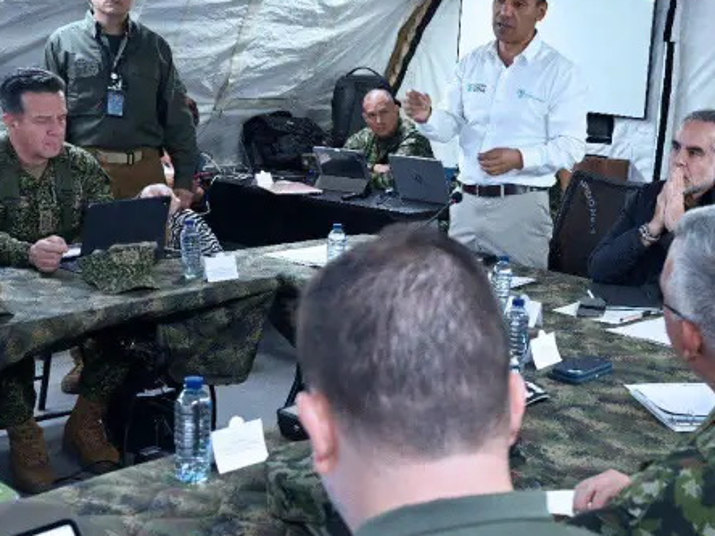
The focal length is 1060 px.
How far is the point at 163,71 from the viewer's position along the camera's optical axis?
4953mm

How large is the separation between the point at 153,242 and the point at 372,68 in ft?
14.0

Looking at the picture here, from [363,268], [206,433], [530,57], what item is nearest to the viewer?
[363,268]

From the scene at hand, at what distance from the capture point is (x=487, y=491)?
84 cm

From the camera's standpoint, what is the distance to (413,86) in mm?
7602

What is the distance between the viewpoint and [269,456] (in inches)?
74.1

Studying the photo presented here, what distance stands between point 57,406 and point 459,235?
181 cm

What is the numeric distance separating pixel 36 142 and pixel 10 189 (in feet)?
0.61

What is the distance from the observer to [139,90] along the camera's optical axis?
15.9 feet

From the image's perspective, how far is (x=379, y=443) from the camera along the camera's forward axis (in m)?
0.86

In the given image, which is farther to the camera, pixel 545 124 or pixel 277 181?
pixel 277 181

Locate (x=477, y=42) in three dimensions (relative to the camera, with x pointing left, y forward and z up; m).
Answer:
(-0.80, 7.11, 1.50)

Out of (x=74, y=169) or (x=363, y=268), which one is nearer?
(x=363, y=268)

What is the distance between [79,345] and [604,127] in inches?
163

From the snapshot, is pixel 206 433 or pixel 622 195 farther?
pixel 622 195

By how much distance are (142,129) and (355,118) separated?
95.8 inches

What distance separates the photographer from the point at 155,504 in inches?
67.8

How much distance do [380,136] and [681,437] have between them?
14.1 feet

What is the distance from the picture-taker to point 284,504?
5.44ft

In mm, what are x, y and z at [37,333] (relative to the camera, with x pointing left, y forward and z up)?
(875, 2892, -181)

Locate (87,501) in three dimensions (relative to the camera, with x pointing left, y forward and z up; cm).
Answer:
(44, 173, -38)

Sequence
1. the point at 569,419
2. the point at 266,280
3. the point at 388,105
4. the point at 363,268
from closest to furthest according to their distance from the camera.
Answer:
the point at 363,268
the point at 569,419
the point at 266,280
the point at 388,105

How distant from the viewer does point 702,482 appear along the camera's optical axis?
1297 millimetres
